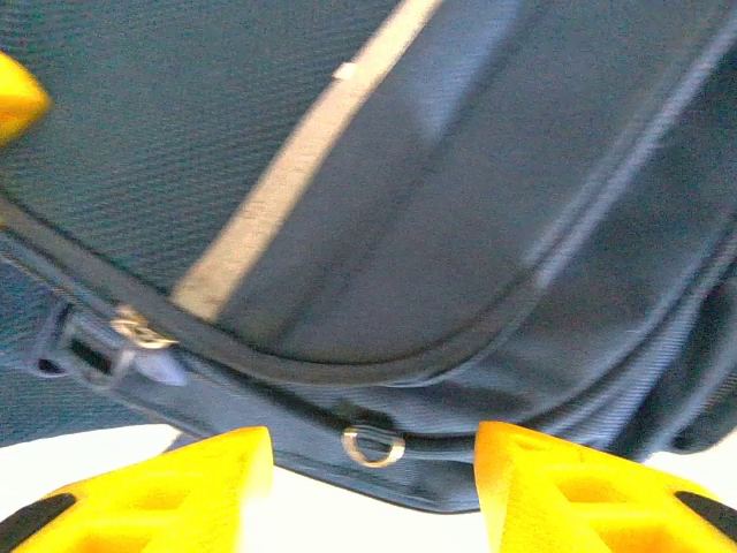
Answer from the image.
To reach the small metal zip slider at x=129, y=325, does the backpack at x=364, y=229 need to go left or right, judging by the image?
left
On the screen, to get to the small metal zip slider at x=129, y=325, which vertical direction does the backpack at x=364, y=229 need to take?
down
